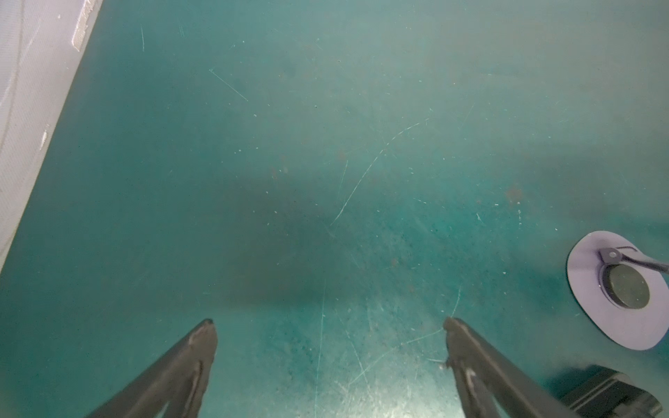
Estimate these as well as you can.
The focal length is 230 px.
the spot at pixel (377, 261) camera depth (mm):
190
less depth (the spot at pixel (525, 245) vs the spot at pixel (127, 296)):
spot at pixel (127, 296)
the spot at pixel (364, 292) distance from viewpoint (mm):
182
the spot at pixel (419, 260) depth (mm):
193
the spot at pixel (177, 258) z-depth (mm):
181
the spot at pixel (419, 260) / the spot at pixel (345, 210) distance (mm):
72
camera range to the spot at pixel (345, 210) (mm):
201
